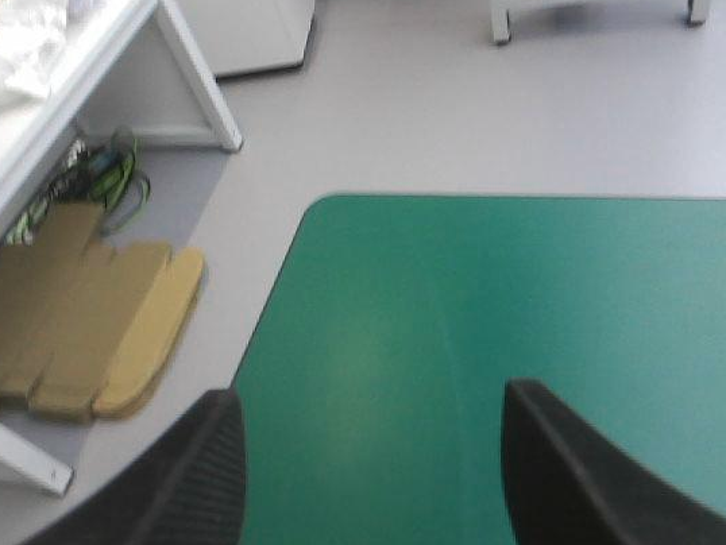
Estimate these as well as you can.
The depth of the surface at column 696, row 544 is 0.07 metres.
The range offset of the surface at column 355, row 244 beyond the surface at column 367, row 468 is 0.13 metres.
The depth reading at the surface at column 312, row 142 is 1.81 metres.
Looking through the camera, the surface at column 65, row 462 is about 1.34 metres away.
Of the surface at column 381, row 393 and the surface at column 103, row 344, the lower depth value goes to the surface at column 381, row 393.
